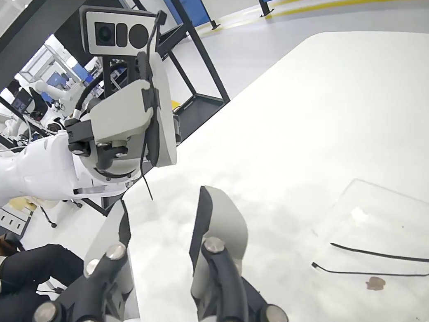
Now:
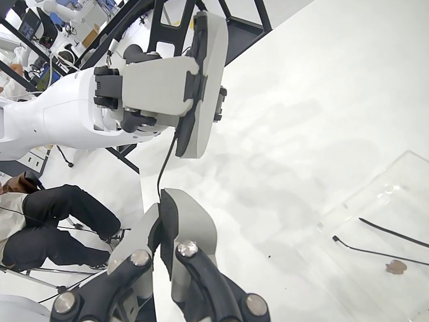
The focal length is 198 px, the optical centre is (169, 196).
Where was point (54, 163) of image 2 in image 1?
[36, 224]
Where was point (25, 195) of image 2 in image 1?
[3, 258]
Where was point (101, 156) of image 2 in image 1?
[86, 215]
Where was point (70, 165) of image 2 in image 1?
[53, 225]
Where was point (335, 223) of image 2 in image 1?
[310, 250]
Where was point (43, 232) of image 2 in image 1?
[20, 298]
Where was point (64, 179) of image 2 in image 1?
[46, 240]
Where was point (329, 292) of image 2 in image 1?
[319, 319]
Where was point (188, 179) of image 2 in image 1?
[174, 226]
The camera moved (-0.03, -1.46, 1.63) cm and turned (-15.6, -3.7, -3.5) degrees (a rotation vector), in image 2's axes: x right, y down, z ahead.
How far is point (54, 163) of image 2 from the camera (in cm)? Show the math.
In image 1: (36, 224)
Lens distortion: small
Without the rotation = (36, 224) rotated by (15.6, 3.7, 3.5) degrees = (54, 162)
Shift in y = 162 − 163 = -1 px, too small to triangulate
Depth ≈ 270.7 cm
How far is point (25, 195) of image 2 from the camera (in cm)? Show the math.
In image 1: (3, 258)
Lens distortion: small
Without the rotation = (3, 258) rotated by (15.6, 3.7, 3.5) degrees = (28, 192)
Shift in x = 28 − 25 = 3 px, too small to triangulate
Depth ≈ 95.8 cm
